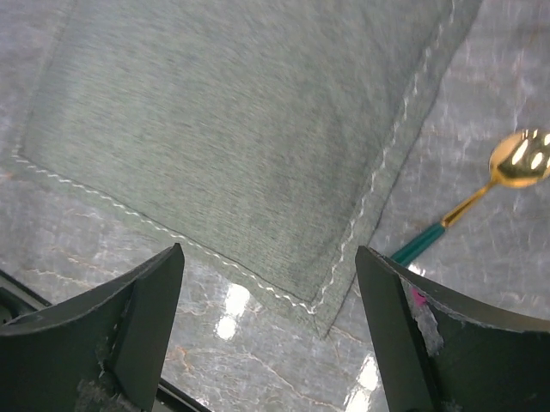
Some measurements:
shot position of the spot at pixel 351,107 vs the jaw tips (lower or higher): higher
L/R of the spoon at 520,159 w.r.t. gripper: right
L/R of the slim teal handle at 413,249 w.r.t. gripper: right
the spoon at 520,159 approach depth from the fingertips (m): 0.108
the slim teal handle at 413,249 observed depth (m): 0.283
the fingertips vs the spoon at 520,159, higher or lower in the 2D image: lower
